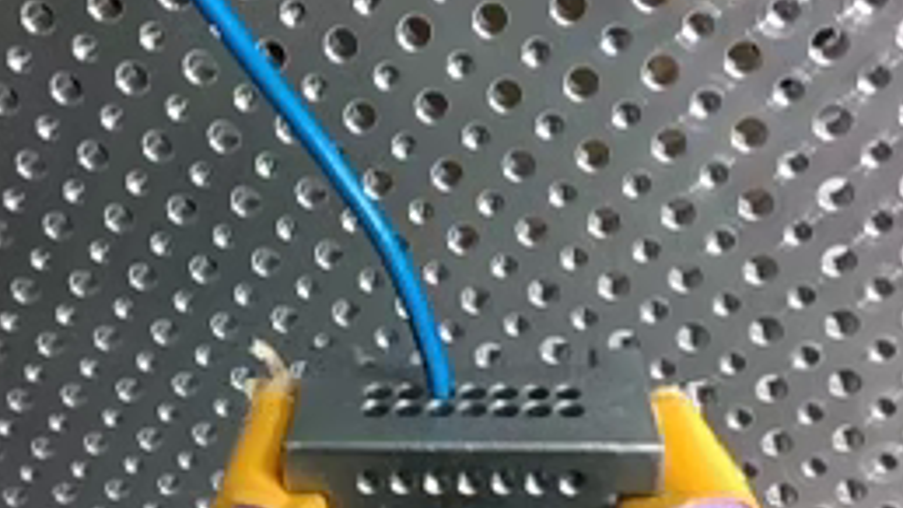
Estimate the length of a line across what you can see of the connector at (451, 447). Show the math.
Physical span ≈ 4.3 cm
Opposite edges: (288, 452), (659, 441)
Apparent span = √((659 − 288)² + (452 − 441)²) = 371 px
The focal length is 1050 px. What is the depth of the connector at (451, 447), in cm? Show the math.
Distance = focal length × physical span ÷ apparent span = 1050 × 4.3 ÷ 371 = 12.2 cm
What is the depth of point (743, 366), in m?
0.30
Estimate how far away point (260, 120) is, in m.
0.29
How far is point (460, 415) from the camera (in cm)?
12.8
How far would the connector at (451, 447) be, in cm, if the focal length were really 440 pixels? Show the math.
Distance = focal length × physical span ÷ apparent span = 440 × 4.3 ÷ 371 = 5.1 cm
